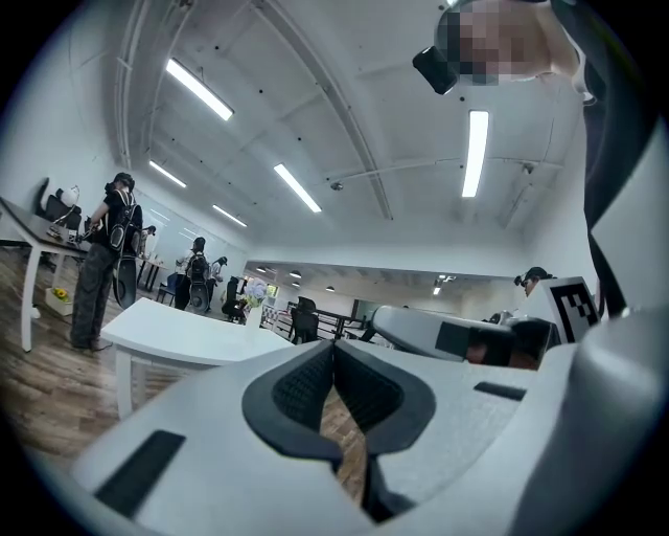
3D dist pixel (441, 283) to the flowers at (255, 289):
587 centimeters
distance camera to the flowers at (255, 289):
75 centimeters
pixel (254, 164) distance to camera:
314 centimeters
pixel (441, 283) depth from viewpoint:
485 centimeters
